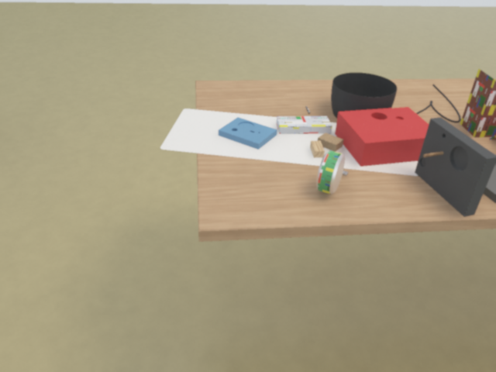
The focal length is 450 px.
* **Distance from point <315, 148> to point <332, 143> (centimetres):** 4.9
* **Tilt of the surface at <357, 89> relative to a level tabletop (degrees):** 82
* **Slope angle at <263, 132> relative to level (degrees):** 0
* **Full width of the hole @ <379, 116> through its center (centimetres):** 4.0
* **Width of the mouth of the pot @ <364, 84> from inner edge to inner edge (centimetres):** 16.6
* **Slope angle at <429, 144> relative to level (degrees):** 90
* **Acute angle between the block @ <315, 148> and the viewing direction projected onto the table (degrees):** 6
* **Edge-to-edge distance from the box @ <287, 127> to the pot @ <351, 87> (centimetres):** 3.7
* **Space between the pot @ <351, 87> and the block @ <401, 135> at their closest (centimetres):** 1.1
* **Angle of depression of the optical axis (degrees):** 35
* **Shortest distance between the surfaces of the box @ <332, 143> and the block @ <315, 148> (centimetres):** 0.6
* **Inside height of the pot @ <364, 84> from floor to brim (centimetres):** 8.5
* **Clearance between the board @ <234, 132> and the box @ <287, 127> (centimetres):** 0.8
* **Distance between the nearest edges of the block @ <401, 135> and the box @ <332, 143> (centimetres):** 0.6
